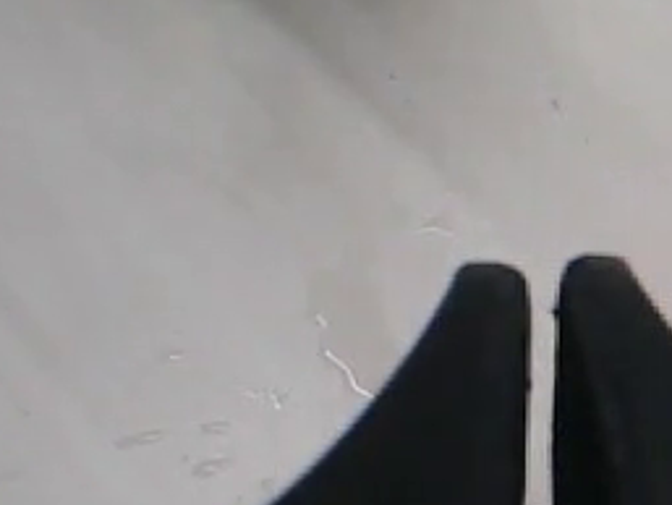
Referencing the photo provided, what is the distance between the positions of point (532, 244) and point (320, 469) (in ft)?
1.422

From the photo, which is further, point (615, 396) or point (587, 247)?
point (587, 247)

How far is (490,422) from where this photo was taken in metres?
0.088

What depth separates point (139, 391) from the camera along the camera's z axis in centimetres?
48.1

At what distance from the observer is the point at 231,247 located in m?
0.505

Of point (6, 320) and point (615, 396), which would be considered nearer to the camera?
point (615, 396)

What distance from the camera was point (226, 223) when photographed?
1.671 ft

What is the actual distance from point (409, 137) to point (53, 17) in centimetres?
15.6

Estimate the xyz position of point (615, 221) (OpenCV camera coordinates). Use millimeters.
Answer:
(112, -11, 514)

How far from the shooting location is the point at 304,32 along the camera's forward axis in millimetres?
549

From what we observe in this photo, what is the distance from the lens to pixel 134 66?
539 mm

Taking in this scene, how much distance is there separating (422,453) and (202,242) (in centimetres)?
42.6

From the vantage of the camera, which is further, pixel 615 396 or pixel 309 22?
pixel 309 22

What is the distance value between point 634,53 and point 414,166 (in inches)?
4.50

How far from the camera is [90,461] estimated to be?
470mm

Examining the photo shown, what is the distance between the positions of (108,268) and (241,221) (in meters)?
0.051

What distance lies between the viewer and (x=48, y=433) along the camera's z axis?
474mm

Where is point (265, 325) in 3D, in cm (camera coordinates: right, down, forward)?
(-2.5, 2.6, 49.1)

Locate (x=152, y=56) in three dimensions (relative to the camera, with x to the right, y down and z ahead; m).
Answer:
(-0.076, -0.081, 0.541)

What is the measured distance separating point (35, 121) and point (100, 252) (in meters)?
0.064

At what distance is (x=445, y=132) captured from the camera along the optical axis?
0.529m
